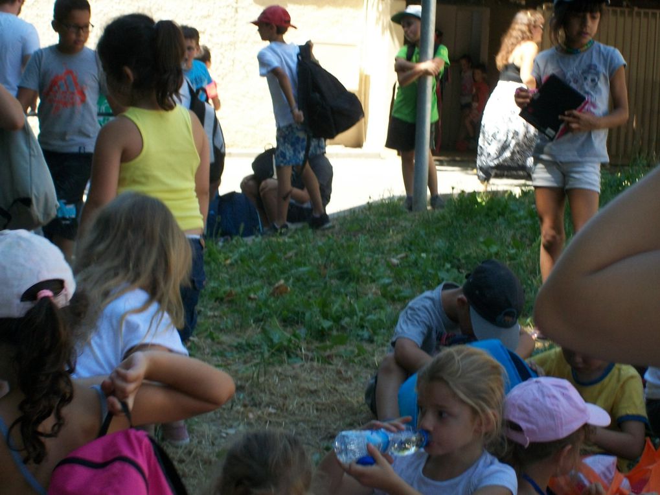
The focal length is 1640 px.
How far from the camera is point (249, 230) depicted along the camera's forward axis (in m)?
13.8

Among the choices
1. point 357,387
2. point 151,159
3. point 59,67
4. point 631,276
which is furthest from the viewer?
point 59,67

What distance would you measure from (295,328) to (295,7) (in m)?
17.0

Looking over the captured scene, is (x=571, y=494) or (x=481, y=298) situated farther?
(x=481, y=298)

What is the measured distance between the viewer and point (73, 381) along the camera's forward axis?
3.56m

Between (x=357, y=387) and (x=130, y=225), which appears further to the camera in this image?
(x=357, y=387)

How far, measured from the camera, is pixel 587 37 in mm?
9013

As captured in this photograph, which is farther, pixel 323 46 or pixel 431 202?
pixel 323 46

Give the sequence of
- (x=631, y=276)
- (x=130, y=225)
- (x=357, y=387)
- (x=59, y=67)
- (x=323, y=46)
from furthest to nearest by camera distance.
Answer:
(x=323, y=46) > (x=59, y=67) > (x=357, y=387) > (x=130, y=225) > (x=631, y=276)

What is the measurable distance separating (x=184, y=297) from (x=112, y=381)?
10.6ft

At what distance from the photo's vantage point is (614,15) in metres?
23.3

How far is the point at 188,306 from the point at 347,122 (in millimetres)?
7188

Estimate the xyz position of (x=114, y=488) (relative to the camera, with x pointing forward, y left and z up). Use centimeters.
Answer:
(315, 41, -46)

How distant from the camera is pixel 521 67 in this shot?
15135 millimetres

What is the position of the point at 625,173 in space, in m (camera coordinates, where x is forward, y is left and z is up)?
(15.56, -2.80, 0.70)

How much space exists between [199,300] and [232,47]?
1600 centimetres

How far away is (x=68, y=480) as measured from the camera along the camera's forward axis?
3115 millimetres

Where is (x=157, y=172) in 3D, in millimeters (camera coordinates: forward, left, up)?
(6241, 655, 284)

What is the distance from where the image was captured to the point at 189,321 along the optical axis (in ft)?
22.5

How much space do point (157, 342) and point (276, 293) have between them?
18.8ft

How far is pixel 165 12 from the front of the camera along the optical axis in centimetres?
2505

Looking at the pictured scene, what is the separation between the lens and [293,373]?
7.99 meters

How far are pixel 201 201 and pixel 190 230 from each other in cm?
49
